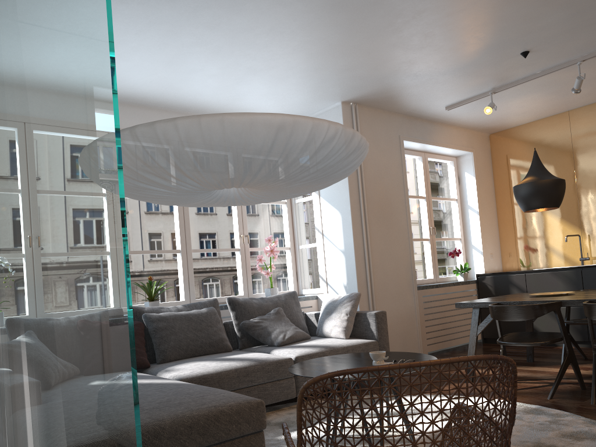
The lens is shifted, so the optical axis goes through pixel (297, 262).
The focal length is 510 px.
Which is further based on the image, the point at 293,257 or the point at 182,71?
the point at 293,257

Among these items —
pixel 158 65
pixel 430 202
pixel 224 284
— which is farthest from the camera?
pixel 224 284

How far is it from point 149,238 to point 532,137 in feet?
164

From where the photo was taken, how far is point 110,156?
852 mm

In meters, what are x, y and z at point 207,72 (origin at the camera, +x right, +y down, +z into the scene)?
(-0.76, -1.60, 4.33)

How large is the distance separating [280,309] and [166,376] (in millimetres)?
1553

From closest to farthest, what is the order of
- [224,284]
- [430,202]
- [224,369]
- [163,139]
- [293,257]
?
[163,139] → [224,369] → [293,257] → [430,202] → [224,284]

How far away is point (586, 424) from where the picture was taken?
2969 millimetres

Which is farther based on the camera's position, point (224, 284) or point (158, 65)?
point (224, 284)

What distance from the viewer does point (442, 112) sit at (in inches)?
234

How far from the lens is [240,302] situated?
15.5 ft

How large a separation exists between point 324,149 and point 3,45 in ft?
4.15

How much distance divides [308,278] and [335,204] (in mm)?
26874

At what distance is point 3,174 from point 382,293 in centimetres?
434

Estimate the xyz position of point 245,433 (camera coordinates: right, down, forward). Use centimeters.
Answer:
(-25, 82, 245)

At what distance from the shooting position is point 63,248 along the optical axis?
1082mm

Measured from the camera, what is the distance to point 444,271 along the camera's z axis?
51.4 metres

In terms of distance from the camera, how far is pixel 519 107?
6.02 metres

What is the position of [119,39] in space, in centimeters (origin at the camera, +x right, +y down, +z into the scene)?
(-127, -158, 366)

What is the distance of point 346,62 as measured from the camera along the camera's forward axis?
14.3 ft

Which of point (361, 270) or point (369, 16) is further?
point (361, 270)

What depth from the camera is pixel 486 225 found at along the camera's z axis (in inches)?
270

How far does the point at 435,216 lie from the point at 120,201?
53176 millimetres
